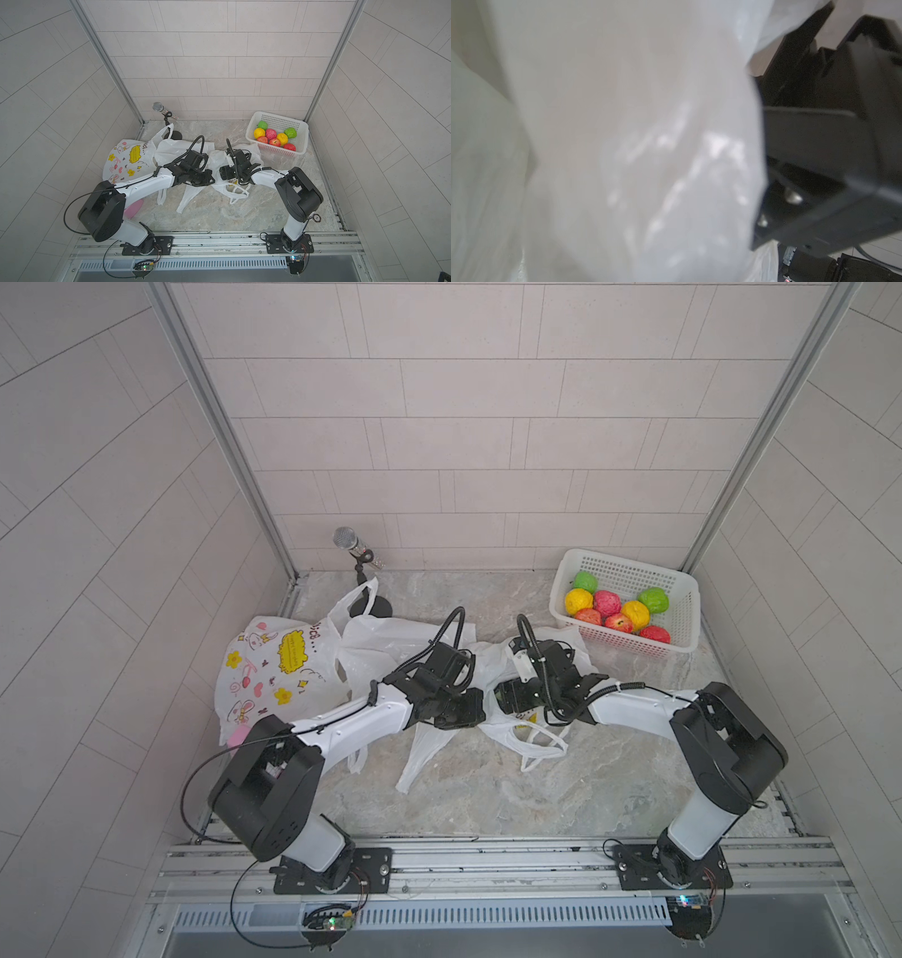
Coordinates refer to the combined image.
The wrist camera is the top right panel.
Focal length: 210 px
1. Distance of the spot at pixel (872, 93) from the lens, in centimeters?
Somewhere near 7 centimeters.
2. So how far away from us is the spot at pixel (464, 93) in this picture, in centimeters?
I'd say 10 centimeters.
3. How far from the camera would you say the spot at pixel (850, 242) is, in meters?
0.08 meters.
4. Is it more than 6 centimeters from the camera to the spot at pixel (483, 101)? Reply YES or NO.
YES
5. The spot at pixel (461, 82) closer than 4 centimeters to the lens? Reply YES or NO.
NO
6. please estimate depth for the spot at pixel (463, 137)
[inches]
Roughly 4 inches.
